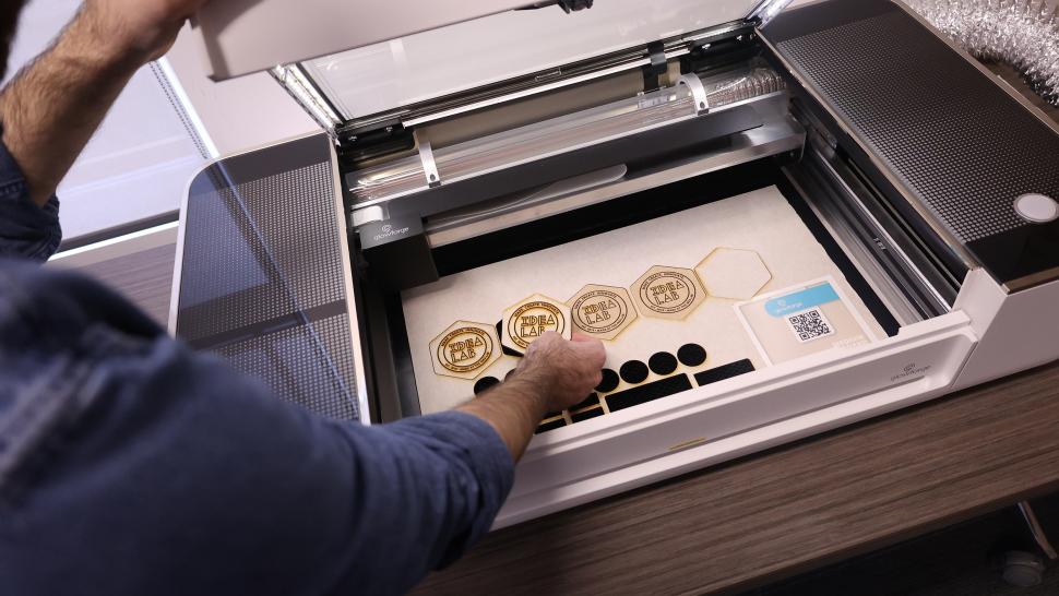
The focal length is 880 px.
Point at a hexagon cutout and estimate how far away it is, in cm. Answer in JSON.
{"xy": [734, 273], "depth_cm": 101.6}
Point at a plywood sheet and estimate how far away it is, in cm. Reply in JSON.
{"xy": [625, 272], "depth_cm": 104.3}
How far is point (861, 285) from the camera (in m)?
0.983
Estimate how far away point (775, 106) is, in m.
1.050
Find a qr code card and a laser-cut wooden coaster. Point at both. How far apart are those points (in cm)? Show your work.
Qr code card: pixel (802, 321), depth ≈ 96.4 cm
Laser-cut wooden coaster: pixel (465, 349), depth ≈ 99.7 cm
Offset in the image plane ≈ 37.4 cm
Depth offset = 99.7 - 96.4 = 3.3 cm
Total distance = √(offset in the image plane² + depth offset²) = √(37.4² + 3.3²) = 37.5 cm
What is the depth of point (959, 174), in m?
0.862
